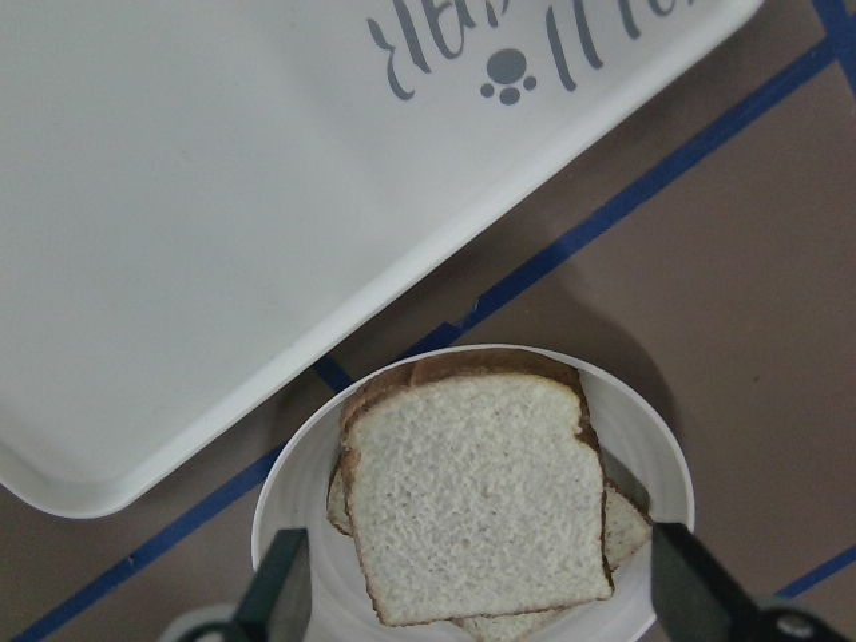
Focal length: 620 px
Operator: 20 cm of clearance, enough for the bread at [474, 471]? Return a boolean.
Robot: True
Operator: Need to know the nearer one: the plate at [639, 447] or the bread at [474, 471].
Robot: The bread.
